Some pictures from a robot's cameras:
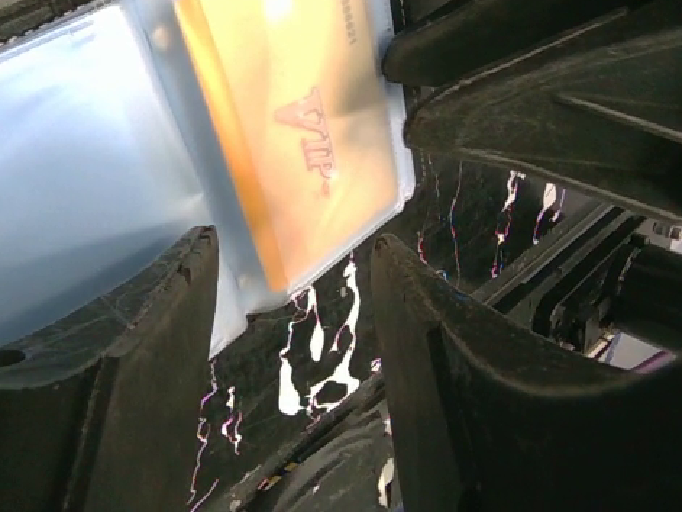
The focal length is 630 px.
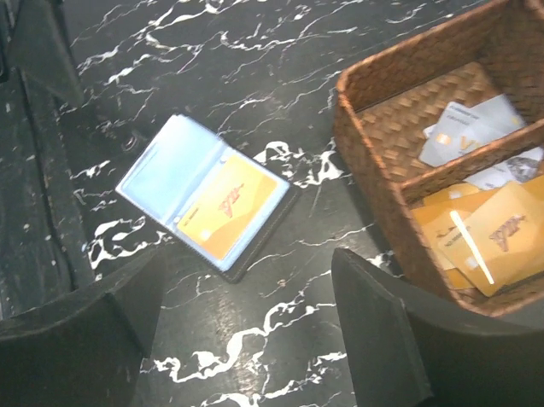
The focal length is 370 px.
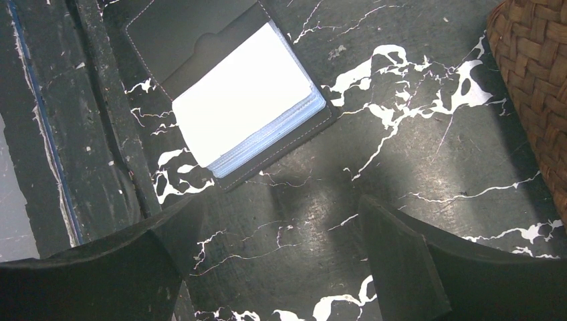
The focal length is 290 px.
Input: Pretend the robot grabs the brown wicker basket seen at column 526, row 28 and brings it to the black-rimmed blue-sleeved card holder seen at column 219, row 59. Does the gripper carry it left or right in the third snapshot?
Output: left
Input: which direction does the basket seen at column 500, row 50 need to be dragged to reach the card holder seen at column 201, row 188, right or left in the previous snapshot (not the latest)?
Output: left
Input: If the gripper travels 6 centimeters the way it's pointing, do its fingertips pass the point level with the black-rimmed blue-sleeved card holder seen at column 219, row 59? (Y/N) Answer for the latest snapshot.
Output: N
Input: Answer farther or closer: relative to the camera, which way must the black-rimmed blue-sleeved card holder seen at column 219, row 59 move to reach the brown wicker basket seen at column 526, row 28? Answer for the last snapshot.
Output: closer
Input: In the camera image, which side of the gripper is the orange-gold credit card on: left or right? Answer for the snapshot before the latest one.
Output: left
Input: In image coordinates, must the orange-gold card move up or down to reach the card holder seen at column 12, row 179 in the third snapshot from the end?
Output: down
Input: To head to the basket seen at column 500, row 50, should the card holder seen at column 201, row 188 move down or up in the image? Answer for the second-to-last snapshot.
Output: up
